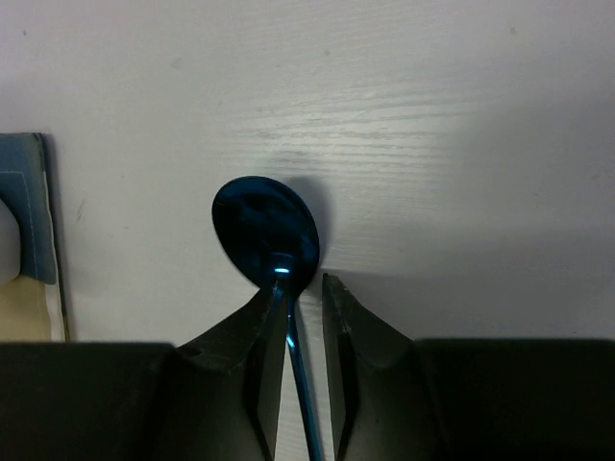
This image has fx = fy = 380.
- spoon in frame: Yes.
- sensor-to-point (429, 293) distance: 138 millimetres.
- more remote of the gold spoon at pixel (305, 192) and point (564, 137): Not in the image.
